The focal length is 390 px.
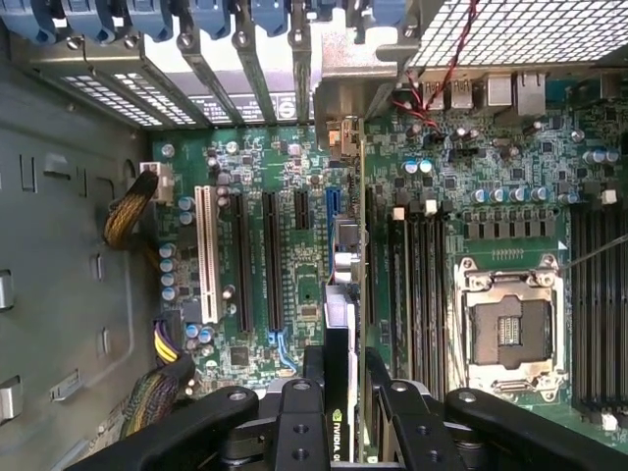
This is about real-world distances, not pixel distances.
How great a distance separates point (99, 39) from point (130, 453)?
13.1cm

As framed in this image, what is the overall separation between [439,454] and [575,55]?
22.5 cm

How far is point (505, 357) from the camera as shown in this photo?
0.26 meters

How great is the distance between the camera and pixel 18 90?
5.65 inches

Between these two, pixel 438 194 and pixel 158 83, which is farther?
pixel 438 194

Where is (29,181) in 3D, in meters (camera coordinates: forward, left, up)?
(0.148, 0.110, 0.023)

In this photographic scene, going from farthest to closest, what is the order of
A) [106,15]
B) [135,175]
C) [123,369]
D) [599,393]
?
1. [599,393]
2. [135,175]
3. [123,369]
4. [106,15]

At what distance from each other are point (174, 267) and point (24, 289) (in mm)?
105

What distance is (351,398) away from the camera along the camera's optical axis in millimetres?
150

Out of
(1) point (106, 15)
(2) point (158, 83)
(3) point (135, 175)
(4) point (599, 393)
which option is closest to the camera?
(1) point (106, 15)

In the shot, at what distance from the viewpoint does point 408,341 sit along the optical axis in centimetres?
25.8

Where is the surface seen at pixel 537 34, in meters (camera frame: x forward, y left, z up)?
(0.181, -0.105, 0.097)

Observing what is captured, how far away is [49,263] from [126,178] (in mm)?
83

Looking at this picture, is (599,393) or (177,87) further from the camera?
(599,393)

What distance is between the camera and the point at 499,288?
9.99 inches

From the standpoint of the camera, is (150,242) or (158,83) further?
(150,242)

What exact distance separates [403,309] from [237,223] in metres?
0.12

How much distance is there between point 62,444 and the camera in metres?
0.16

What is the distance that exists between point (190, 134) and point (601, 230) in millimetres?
277

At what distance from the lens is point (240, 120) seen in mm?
235

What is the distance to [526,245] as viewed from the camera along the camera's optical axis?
10.16 inches

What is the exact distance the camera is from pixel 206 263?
0.784 ft

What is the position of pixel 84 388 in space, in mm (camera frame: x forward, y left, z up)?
(178, 107, -69)
